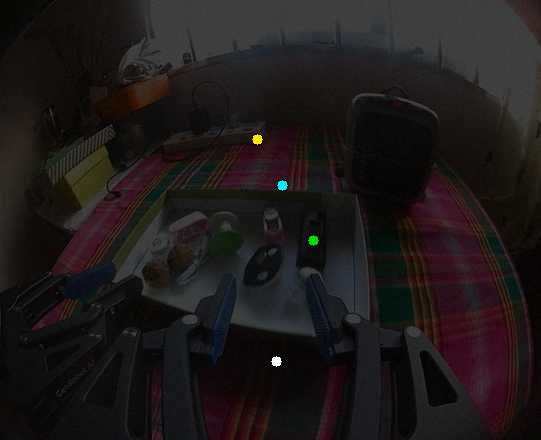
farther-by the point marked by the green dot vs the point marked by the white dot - 0.05 meters.
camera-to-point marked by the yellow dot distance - 0.41 meters.
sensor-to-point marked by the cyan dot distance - 0.29 meters.
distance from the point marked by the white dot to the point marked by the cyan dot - 0.22 meters.
